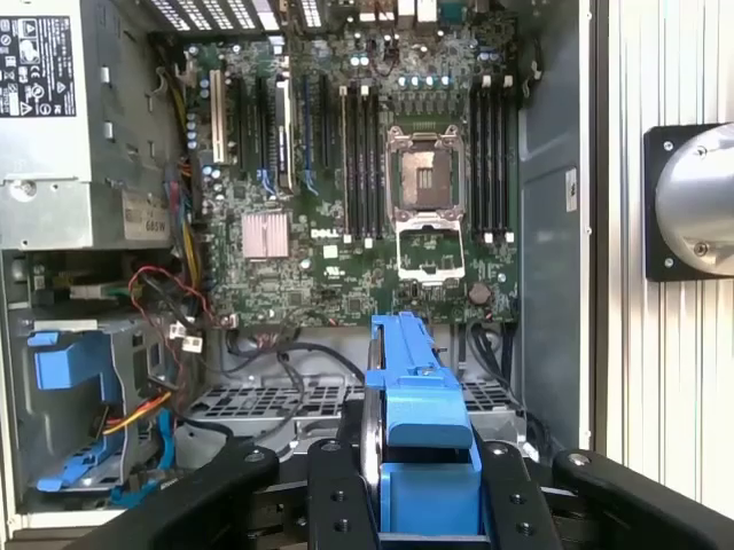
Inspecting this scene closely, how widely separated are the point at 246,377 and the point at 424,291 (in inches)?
8.06

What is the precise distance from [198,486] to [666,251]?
52.1 cm

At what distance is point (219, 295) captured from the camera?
449 mm

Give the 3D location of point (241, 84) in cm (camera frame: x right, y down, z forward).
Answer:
(-12.1, -19.2, 43.8)

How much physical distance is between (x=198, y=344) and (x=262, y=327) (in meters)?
0.064

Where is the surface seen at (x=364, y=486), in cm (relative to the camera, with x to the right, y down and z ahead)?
(0.0, 4.3, 9.5)

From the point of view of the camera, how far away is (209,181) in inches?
17.22

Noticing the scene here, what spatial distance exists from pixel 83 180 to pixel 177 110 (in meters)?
0.166

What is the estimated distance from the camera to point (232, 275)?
45.2cm

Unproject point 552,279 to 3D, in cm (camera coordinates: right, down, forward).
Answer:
(15.2, -0.2, 37.0)

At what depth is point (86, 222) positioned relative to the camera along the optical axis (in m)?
0.302

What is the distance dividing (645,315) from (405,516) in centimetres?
48.2

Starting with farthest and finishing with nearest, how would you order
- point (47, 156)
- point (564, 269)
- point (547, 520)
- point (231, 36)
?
point (231, 36) → point (564, 269) → point (47, 156) → point (547, 520)

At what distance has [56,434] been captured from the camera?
1.163 feet

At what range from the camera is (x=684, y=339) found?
0.483 meters

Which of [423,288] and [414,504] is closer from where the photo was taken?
[414,504]

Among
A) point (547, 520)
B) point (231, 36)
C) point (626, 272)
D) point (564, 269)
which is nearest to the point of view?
point (547, 520)

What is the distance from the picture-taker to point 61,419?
1.183 ft

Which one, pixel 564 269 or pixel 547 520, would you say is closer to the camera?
pixel 547 520

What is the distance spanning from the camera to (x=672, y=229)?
1.507 ft

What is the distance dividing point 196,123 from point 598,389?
16.30 inches

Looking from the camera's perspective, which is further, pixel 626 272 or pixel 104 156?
pixel 626 272

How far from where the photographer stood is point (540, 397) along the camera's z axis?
16.05 inches
